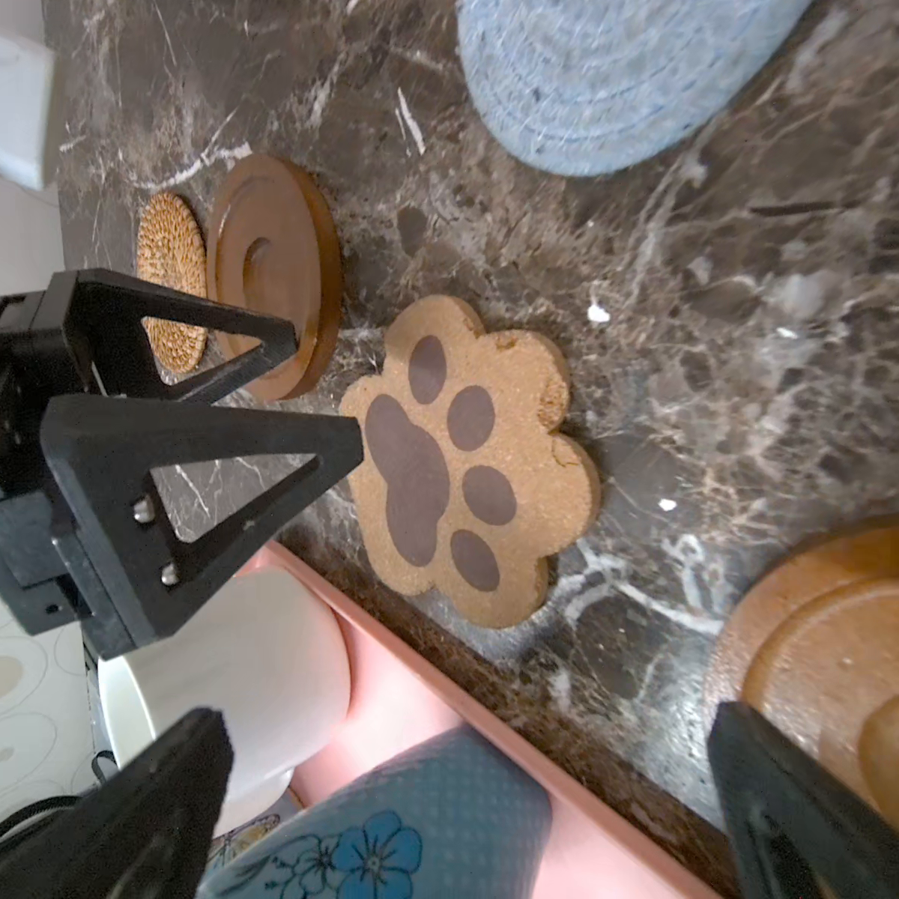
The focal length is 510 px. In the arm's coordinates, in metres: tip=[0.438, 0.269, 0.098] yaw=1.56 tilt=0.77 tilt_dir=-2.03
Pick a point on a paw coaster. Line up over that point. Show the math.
Paw coaster: at (473, 488)
Going straight down, the gripper lands at: (637, 586)
Gap right in the picture ≈ -0.059 m
Gap up in the picture ≈ 0.021 m
Picture right, in the arm's axes = (cos(yaw), sin(yaw)) = (cos(1.56), sin(1.56)) = (0.011, 1.000)
Picture up, in the arm's axes = (-sin(yaw), cos(yaw)) = (-1.000, 0.011)
Move = gap right × picture right + gap up × picture up = -0.059 × (0.011, 1.000) + 0.021 × (-1.000, 0.011) = (-0.022, -0.059) m
New position = tip + move = (0.438, 0.269) + (-0.022, -0.059) = (0.416, 0.210) m
Length of the move = √((-0.022)² + (-0.059)²) = 0.063 m
Lined up already (within 0.02 m)? 0.063 ≥ 0.02, so no
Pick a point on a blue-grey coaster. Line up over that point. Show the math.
Blue-grey coaster: at (592, 79)
Going straight down, the gripper lands at: (637, 586)
Gap right in the picture ≈ -0.015 m
Gap up in the picture ≈ 0.135 m
Picture right, in the arm's axes = (cos(yaw), sin(yaw)) = (cos(1.56), sin(1.56)) = (0.011, 1.000)
Picture up, in the arm's axes = (-sin(yaw), cos(yaw)) = (-1.000, 0.011)
Move = gap right × picture right + gap up × picture up = -0.015 × (0.011, 1.000) + 0.135 × (-1.000, 0.011) = (-0.135, -0.014) m
New position = tip + move = (0.438, 0.269) + (-0.135, -0.014) = (0.303, 0.255) m
Length of the move = √((-0.135)² + (-0.014)²) = 0.136 m
Lined up already (within 0.02 m)? 0.136 ≥ 0.02, so no
